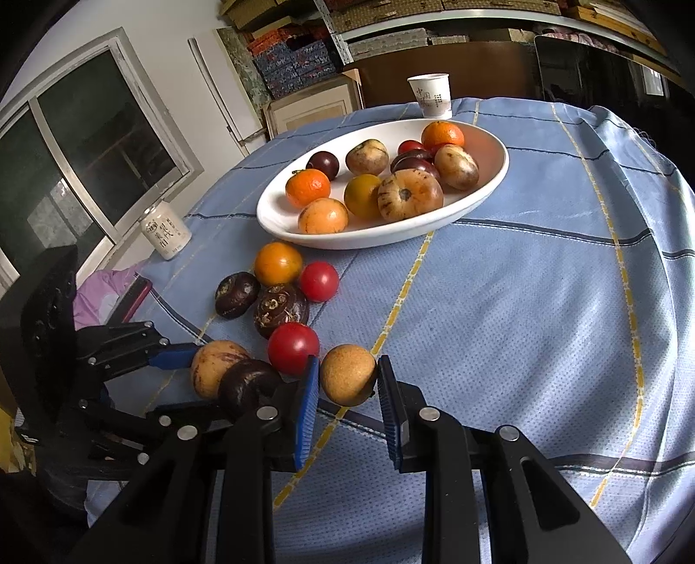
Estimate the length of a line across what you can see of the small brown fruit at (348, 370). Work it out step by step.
Actual span ≈ 3.0 cm
Edge pixels: (348, 344), (348, 408)
Span in the image = 408 − 344 = 64 px
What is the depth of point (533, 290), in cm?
13.9
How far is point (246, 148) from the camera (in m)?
1.372
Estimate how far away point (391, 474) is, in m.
0.106
